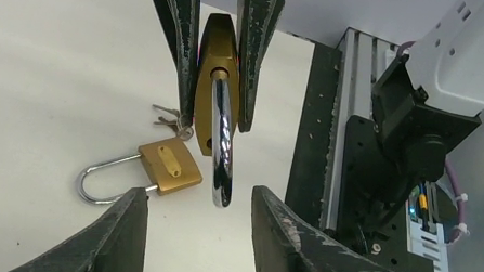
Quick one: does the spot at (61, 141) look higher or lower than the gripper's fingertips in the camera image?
higher

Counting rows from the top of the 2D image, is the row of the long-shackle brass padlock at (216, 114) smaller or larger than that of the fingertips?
smaller

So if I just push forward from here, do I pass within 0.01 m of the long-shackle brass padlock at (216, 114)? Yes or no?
no

